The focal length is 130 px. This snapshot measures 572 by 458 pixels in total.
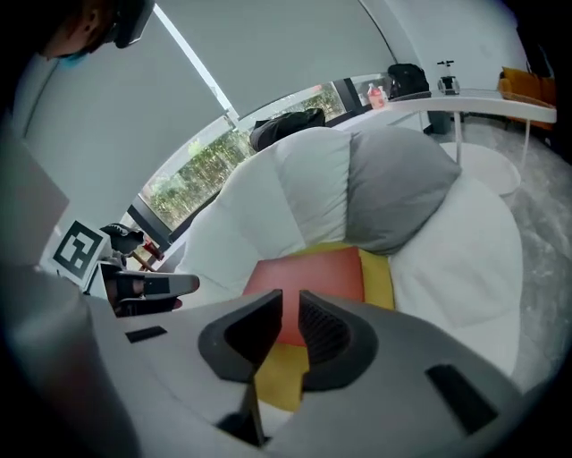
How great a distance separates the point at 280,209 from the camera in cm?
39.7

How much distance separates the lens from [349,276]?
205mm

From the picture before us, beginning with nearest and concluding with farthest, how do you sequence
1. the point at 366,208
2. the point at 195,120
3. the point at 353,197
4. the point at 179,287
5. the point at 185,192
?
1. the point at 179,287
2. the point at 366,208
3. the point at 353,197
4. the point at 195,120
5. the point at 185,192

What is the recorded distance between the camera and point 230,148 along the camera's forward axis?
76.4cm

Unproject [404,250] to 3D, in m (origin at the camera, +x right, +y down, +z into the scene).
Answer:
(0.224, 0.051, 0.218)

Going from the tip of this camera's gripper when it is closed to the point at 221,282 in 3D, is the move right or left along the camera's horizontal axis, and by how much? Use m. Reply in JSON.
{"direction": "left", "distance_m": 0.213}

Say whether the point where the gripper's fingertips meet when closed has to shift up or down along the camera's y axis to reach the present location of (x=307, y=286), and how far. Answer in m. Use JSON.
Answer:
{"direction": "down", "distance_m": 0.057}

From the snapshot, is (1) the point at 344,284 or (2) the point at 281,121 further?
(2) the point at 281,121

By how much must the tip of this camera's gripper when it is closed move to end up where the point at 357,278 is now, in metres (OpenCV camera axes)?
(0.115, 0.033, 0.090)

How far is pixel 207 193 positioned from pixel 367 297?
99.8 centimetres

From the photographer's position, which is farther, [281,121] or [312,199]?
[281,121]

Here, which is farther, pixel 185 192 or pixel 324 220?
pixel 185 192

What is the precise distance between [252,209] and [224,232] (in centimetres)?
12.2

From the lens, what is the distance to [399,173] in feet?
0.689

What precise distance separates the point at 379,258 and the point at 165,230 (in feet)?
3.818

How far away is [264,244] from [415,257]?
14.98 inches

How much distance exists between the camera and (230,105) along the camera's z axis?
1.680ft

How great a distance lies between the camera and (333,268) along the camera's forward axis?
8.99 inches

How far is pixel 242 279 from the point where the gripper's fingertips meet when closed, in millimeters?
341

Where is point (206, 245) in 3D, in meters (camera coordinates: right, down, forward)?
(-0.282, 0.068, 0.405)

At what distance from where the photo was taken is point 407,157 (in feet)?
0.655

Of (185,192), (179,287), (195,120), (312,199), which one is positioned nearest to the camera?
(179,287)

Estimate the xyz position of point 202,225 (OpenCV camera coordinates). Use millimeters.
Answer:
(-309, 2, 426)

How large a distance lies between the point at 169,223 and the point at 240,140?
763 millimetres

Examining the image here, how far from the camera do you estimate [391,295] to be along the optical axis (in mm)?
187

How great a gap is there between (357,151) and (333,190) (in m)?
0.113

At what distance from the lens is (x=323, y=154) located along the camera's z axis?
325 mm
